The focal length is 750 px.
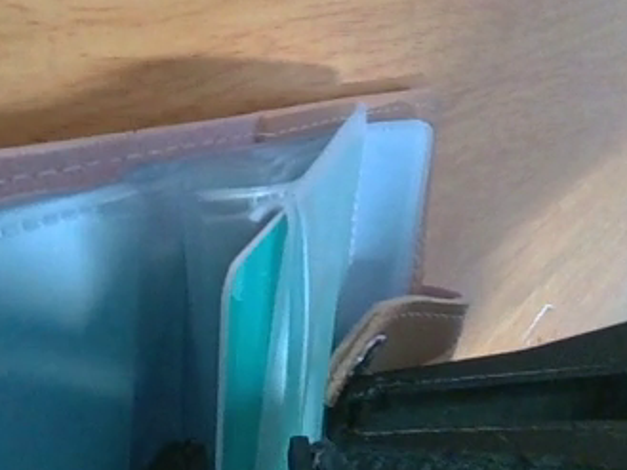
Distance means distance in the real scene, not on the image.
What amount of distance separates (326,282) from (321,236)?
0.010 metres

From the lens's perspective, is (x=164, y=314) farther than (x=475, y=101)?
No

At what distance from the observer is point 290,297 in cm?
9.6

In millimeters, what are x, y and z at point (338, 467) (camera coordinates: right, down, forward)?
(3, 26, 84)

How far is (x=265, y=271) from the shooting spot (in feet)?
0.291

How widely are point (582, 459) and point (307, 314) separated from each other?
45mm

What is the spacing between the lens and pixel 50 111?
75mm

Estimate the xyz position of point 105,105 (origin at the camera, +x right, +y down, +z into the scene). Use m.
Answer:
(-0.023, -0.014, 0.081)

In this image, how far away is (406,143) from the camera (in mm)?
139

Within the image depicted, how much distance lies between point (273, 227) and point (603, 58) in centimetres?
20.5

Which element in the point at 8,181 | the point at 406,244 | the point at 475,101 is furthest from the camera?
the point at 475,101

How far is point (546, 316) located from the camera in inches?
11.22

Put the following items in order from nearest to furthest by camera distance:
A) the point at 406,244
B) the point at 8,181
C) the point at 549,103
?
the point at 8,181, the point at 406,244, the point at 549,103

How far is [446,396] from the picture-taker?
13.4 centimetres

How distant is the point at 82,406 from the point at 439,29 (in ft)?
0.330

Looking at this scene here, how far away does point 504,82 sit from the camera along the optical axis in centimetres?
18.3

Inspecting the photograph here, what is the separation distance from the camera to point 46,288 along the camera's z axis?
2.91 inches

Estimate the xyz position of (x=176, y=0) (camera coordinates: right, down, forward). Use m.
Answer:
(-0.016, -0.028, 0.086)

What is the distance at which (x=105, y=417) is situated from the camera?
0.280 feet

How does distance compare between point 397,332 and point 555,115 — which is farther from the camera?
point 555,115

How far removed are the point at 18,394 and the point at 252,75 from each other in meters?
0.052

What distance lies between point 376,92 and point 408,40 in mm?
13

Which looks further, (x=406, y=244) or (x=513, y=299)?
(x=513, y=299)
